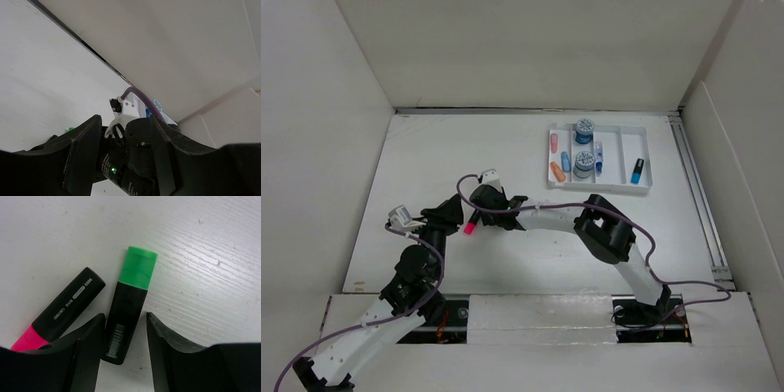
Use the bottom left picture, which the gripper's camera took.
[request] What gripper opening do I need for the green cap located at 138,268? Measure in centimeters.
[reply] Around 2.5 cm across.
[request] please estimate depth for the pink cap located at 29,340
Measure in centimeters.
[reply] Roughly 14.1 cm from the viewpoint.
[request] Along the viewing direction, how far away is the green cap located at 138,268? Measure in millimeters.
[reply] Looks like 135 mm.
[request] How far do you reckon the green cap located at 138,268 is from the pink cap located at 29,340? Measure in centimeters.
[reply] My estimate is 11.5 cm.
